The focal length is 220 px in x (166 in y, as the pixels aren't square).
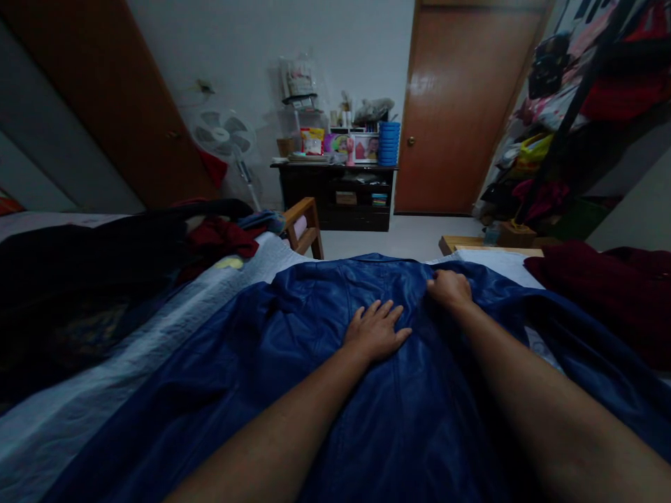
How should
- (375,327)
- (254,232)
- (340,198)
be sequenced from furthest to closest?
(340,198)
(254,232)
(375,327)

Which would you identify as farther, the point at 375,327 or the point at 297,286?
the point at 297,286

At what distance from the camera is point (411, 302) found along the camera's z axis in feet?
1.53

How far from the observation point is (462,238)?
1065mm

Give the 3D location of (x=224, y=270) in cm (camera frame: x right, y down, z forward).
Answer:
(-21.2, 4.9, 47.2)

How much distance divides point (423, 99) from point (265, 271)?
2165 mm

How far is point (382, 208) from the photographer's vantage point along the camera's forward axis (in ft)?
5.69

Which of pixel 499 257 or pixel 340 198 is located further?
pixel 340 198

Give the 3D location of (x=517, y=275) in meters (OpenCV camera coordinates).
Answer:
(0.445, 0.078, 0.466)

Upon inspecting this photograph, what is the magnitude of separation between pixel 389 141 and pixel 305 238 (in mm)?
1114

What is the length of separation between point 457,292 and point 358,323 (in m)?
0.20

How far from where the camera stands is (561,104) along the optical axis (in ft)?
3.09

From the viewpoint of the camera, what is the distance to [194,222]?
19.37 inches

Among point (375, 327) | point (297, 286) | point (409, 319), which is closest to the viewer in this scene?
point (375, 327)

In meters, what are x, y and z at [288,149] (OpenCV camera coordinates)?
(-0.339, -1.005, 1.673)

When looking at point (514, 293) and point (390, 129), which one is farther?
point (390, 129)

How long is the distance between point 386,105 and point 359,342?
196.3cm

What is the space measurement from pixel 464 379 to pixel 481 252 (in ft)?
1.44

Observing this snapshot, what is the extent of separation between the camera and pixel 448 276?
0.40 meters

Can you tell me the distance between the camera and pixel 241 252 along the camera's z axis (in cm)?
51.9

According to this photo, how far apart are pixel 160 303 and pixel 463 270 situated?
583mm

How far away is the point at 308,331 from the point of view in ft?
1.36

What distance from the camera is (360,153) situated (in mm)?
1647
